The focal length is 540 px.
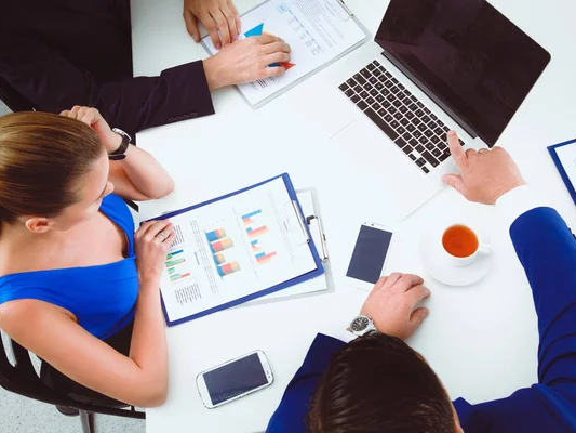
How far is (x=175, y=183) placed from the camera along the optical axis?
1.25 metres

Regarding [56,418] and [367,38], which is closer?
[367,38]

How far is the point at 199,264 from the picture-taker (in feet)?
3.82

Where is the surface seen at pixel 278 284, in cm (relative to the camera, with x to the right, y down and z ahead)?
(-2, 14, 113)

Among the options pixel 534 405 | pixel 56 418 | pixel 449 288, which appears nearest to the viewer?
pixel 534 405

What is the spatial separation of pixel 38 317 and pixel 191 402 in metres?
0.33

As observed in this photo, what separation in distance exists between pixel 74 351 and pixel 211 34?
83cm

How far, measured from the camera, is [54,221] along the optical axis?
0.99 meters

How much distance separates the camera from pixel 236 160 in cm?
126

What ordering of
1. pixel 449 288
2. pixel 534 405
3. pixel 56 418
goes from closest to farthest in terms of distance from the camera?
pixel 534 405, pixel 449 288, pixel 56 418

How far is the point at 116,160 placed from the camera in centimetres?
122

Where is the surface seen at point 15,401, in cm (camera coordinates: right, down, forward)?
(-94, 64, 187)

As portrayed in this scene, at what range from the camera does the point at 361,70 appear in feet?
4.29

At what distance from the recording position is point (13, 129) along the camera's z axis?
886 millimetres

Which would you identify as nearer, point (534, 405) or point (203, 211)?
point (534, 405)

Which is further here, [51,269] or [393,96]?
[393,96]

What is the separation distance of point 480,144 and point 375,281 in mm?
401

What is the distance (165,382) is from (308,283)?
0.34 m

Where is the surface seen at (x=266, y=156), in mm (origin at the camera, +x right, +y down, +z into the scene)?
(-50, -140, 1262)

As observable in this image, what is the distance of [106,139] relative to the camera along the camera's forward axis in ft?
3.85

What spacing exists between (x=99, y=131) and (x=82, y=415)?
103 cm

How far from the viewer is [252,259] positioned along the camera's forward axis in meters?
1.16

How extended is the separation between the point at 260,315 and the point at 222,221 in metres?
0.23
